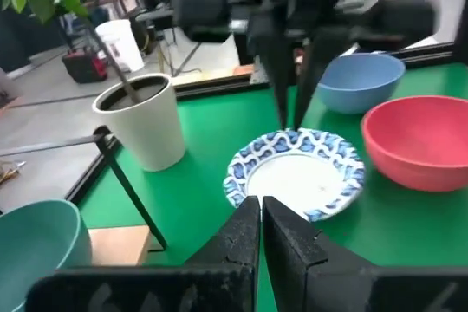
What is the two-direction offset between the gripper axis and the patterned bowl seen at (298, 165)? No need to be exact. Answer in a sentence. The in-plane displacement from the gripper axis to the patterned bowl seen at (298, 165) amounts to 0.08 m to the right and 0.10 m down.
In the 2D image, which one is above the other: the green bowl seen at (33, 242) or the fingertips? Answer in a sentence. The fingertips appear above the green bowl seen at (33, 242) in the 2D image.
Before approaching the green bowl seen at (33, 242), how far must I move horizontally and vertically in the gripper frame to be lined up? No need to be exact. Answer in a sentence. To center the green bowl seen at (33, 242) on the tool axis, the gripper moves 0.24 m to the left and 0.14 m down.
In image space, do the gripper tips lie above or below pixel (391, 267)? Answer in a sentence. In the picture, the gripper tips are above pixel (391, 267).
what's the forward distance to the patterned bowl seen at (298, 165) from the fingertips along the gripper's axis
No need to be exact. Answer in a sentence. Counting only the direction the gripper points, the patterned bowl seen at (298, 165) is ahead of the jaw tips by 0.30 m.
